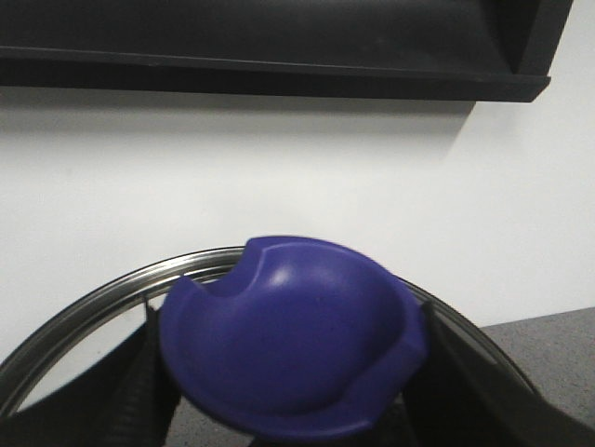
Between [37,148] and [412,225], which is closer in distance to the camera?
[37,148]

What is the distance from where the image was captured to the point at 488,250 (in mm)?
542

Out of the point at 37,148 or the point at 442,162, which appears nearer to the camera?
the point at 37,148

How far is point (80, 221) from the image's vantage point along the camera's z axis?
1.205 ft

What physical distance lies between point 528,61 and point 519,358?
351 mm

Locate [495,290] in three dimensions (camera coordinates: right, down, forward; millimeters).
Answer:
(245, 106, 575)

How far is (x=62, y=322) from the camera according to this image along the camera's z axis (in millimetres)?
150

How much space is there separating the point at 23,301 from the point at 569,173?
0.570 metres

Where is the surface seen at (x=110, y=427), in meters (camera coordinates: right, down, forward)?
(-0.027, 0.032, 0.067)

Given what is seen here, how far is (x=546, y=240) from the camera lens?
567 mm

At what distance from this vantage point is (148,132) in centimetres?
35.9

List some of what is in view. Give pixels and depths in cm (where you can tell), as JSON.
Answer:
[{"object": "glass lid", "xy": [112, 297]}, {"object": "dark shelf", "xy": [280, 47], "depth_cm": 31.9}, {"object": "rounded violet-blue lid knob", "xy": [287, 344], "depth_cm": 10.9}]

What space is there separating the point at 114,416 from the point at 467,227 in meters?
0.497

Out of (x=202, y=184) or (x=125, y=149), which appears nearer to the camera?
(x=125, y=149)

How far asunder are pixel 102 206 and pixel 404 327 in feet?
1.056

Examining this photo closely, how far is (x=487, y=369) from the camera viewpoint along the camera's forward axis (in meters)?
0.084

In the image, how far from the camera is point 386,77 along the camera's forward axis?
0.338 m

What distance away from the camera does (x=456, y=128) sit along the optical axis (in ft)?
1.509
